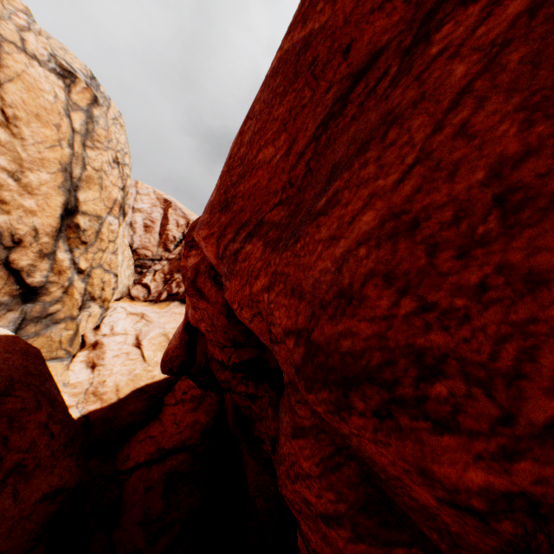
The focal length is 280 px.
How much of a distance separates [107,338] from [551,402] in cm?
2205

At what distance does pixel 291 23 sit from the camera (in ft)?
10.6

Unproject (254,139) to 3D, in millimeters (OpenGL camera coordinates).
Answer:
(-292, 1746, -3525)

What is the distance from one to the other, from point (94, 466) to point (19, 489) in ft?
46.5

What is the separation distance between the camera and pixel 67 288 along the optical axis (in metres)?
17.3

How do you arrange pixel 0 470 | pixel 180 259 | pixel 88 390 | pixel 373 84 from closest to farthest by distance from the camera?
pixel 373 84 < pixel 0 470 < pixel 88 390 < pixel 180 259

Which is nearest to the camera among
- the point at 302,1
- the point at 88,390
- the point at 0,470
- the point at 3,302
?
the point at 302,1

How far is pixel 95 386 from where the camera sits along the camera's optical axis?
1683cm

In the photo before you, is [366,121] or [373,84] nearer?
[366,121]

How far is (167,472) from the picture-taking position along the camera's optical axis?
1505cm

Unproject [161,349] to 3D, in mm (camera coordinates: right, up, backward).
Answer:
(-8357, -5227, -20031)

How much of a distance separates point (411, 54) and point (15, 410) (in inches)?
238

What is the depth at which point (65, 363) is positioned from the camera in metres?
17.0

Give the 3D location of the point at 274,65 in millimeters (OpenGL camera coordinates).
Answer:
(-27, 2601, -3404)

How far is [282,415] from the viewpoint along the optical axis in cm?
354

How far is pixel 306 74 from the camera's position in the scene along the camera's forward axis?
9.43 feet

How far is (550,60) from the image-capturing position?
139 centimetres

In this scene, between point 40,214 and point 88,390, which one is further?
point 88,390

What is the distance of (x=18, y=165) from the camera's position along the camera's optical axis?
13711 millimetres

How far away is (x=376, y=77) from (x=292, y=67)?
117cm

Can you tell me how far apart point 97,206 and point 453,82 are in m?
21.6

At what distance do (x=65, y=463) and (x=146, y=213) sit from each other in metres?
38.6

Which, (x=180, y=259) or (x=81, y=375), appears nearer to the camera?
(x=81, y=375)
